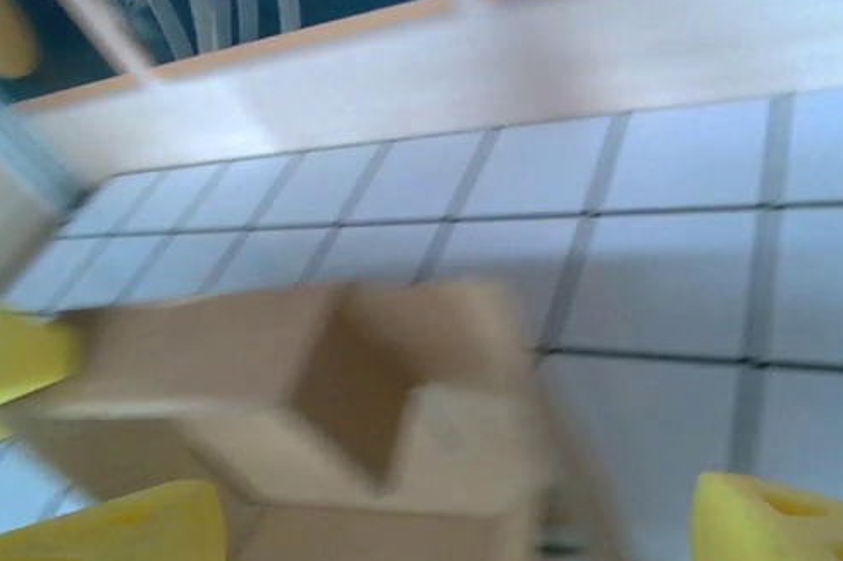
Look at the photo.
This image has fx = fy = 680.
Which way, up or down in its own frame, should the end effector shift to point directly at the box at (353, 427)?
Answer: down
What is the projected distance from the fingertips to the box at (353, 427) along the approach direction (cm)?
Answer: about 9.6 centimeters
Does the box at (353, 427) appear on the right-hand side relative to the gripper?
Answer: nope
